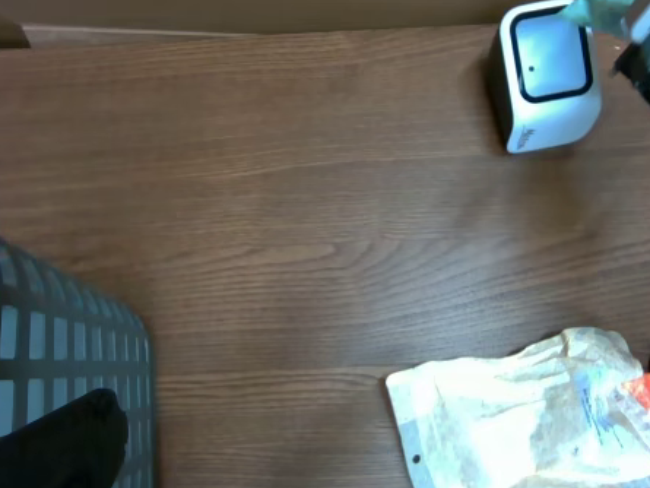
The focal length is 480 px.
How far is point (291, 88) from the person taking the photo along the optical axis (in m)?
0.539

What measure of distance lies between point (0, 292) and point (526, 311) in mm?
415

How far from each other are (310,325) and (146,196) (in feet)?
0.735

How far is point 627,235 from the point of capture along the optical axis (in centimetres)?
45.9

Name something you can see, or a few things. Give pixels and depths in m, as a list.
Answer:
- packet [609, 9]: 0.344 m
- scanner [549, 75]: 0.436 m

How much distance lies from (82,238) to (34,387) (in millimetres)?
278

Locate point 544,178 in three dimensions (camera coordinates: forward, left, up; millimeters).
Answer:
(483, -231, 69)

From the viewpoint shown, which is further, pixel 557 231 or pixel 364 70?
pixel 364 70

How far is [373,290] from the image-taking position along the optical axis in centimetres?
47.2

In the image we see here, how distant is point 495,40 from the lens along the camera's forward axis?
457mm

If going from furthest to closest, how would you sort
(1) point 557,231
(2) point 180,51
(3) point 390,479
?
(2) point 180,51, (1) point 557,231, (3) point 390,479

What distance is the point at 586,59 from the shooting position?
17.03 inches

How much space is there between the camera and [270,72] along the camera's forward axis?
546 millimetres

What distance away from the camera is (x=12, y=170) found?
1.791 ft

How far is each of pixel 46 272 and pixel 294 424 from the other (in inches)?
9.91

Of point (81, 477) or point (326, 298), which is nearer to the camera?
point (81, 477)

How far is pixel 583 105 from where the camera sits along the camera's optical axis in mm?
433

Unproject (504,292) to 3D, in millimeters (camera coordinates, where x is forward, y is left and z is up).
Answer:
(458, -179, -49)
